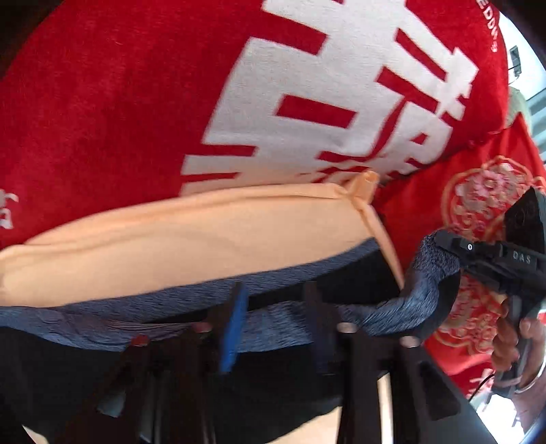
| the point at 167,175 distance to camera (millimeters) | 175 |
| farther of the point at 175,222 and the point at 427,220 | point at 427,220 |
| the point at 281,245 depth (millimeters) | 231 |
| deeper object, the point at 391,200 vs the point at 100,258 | point at 391,200 |
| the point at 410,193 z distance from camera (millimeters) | 282 |
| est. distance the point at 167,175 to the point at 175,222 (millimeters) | 48 |
